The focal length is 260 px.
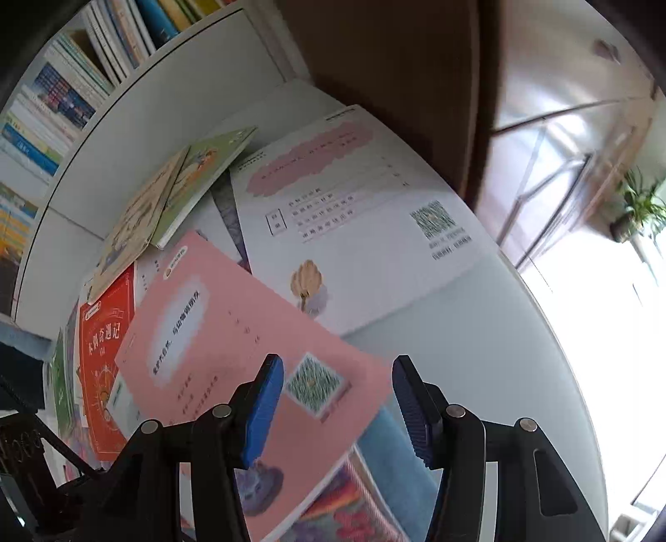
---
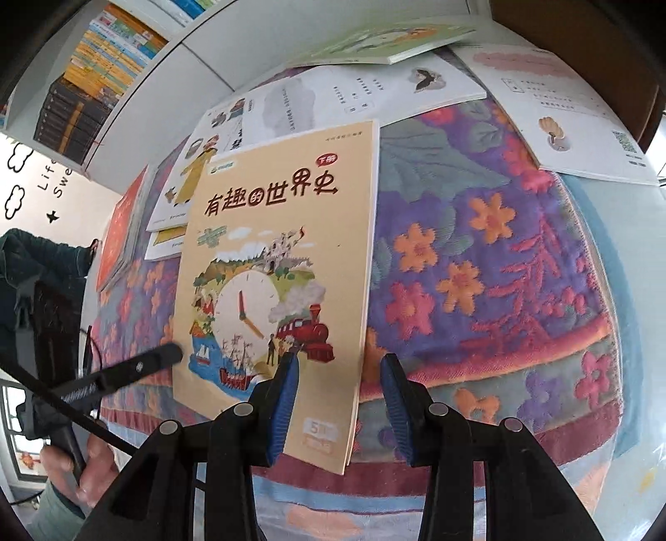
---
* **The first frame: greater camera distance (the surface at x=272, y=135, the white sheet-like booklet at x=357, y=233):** The surface at x=272, y=135.
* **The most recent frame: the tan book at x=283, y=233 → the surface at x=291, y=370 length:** 8.6cm.
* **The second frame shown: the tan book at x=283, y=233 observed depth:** 15.0cm.
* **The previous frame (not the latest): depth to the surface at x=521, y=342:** 14.1cm.
